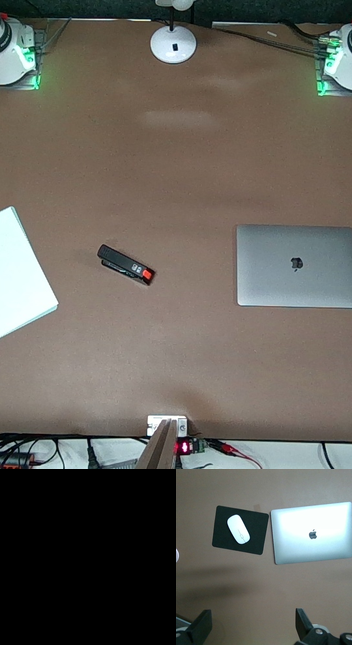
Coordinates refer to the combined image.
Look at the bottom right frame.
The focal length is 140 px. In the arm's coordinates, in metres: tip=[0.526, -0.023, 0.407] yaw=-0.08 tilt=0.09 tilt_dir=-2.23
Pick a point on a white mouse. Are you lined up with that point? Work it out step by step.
White mouse: pixel (238, 529)
Going straight down, the gripper lands at: (265, 557)
Error right in the picture ~ -0.099 m
Error up in the picture ~ 0.109 m
Picture right, in the arm's axes = (cos(yaw), sin(yaw)) = (cos(-0.08), sin(-0.08)) = (0.997, -0.080)
Picture up, in the arm's axes = (-sin(yaw), cos(yaw)) = (0.080, 0.997)
Move = error right * picture right + error up * picture up = -0.099 * (0.997, -0.080) + 0.109 * (0.080, 0.997) = (-0.090, 0.117) m
Goal = tip + move = (0.526, -0.023) + (-0.090, 0.117) = (0.436, 0.094) m
Length of the move = sqrt((-0.090)**2 + 0.117**2) = 0.148 m
Lined up (within 0.02 m)? 0.148 >= 0.02, so no
